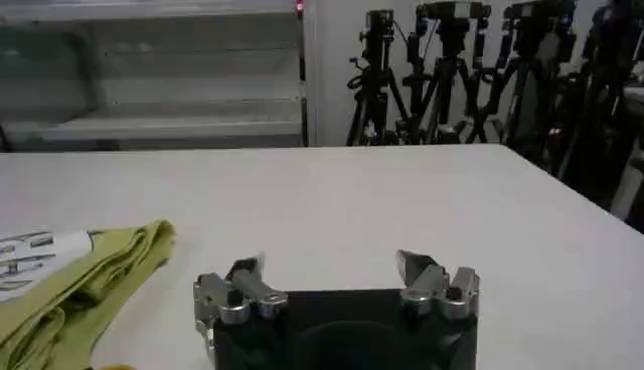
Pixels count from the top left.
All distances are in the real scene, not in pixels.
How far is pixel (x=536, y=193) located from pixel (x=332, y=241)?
31.0 cm

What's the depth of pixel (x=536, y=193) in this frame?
46.6 cm

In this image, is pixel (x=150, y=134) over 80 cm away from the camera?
Yes

